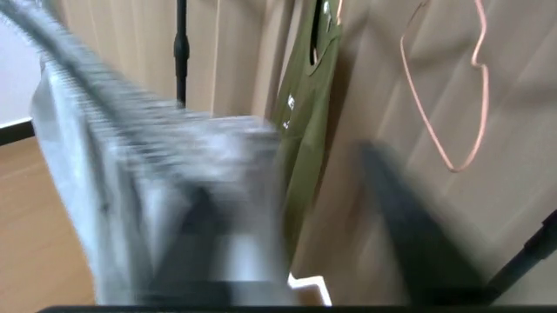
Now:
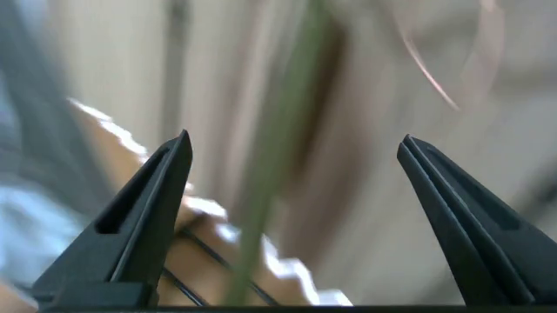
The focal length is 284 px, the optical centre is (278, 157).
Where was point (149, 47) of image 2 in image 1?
[140, 74]
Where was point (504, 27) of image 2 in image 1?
[487, 39]
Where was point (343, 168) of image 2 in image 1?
[342, 179]
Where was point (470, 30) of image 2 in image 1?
[454, 44]
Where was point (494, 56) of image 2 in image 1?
[480, 68]
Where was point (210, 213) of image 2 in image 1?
hidden
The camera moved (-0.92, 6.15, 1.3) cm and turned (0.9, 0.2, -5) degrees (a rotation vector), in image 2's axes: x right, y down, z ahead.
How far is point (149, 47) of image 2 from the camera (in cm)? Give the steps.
Match in image 1: (140, 74)
Lens distortion: small
Corrected for the turn = (140, 74) rotated by (-0.9, -0.2, 5) degrees = (147, 67)
Shift in y = 67 - 47 = 20 px
Pixels from centre = 67 - 157 = -90 px
Depth = (focal length · move down - pixels from centre · move ahead) / shift = (284 · 6.15 - (-90) · 1.3) / 20 = (1746.6 - (-117)) / 20 = 1863.6 / 20 = 93.2 cm
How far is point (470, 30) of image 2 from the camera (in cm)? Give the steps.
Match in image 1: (454, 44)
Lens distortion: small
Corrected for the turn = (454, 44) rotated by (-0.9, -0.2, 5) degrees = (461, 65)
Shift in y = 65 - 30 = 35 px
Pixels from centre = 65 - 157 = -92 px
Depth = (focal length · move down - pixels from centre · move ahead) / shift = (284 · 6.15 - (-92) · 1.3) / 35 = (1746.6 - (-119.6)) / 35 = 1866.2 / 35 = 53.3 cm
